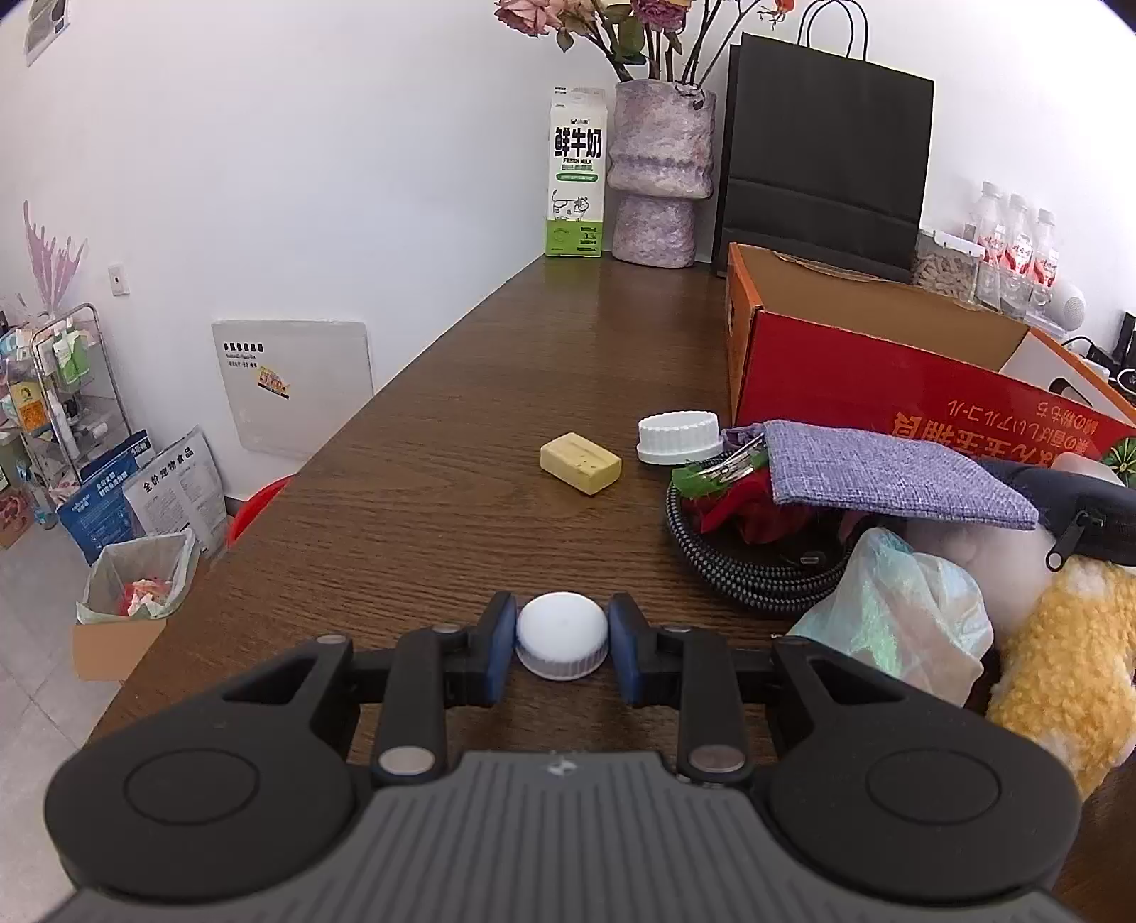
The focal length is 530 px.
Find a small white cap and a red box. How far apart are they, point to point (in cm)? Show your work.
Small white cap: pixel (563, 636), depth ≈ 13.7 cm
Red box: pixel (888, 370), depth ≈ 21.6 cm
Difference across the image ≈ 18.1 cm
Depth difference = 21.6 - 13.7 = 7.9 cm
Total distance = √(difference across the image² + depth difference²) = √(18.1² + 7.9²) = 19.7 cm
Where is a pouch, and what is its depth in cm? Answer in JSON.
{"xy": [895, 473], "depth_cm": 15.0}
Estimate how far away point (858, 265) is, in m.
0.553
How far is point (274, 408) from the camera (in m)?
1.035
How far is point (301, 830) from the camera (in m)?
0.043
